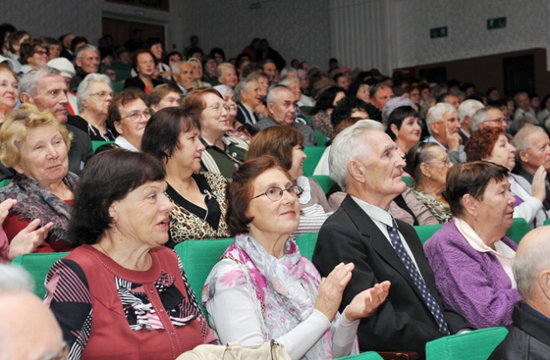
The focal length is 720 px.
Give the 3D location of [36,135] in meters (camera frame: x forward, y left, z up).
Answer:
(2.64, 0.88, 0.16)

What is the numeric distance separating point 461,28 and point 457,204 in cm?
950

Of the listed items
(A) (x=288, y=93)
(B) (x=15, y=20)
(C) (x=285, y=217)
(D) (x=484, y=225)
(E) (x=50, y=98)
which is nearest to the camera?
(C) (x=285, y=217)

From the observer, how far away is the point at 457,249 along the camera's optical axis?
8.60ft

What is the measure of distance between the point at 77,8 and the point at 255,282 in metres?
11.3

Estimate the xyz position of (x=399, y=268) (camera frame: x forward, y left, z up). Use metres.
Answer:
(2.40, -0.42, -0.29)

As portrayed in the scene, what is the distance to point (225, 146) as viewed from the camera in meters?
4.28

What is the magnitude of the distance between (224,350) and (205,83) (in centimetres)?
708

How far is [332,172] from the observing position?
2.67 meters

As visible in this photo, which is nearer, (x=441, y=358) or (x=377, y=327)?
(x=441, y=358)

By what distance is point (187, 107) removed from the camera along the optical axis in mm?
4027

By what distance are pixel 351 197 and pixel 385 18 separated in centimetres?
995

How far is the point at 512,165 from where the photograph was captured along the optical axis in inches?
167

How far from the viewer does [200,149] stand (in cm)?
293

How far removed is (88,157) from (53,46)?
11.5ft

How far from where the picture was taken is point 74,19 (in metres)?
12.4

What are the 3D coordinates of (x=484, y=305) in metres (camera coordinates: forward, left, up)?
(2.50, -0.73, -0.44)

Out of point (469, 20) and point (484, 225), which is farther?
point (469, 20)

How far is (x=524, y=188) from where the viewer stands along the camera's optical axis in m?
4.46

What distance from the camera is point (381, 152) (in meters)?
2.58

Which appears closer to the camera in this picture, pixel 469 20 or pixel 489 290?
pixel 489 290

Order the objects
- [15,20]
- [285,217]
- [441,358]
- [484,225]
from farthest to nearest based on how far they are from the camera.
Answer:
[15,20] > [484,225] > [285,217] > [441,358]

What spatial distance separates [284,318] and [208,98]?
2096 millimetres
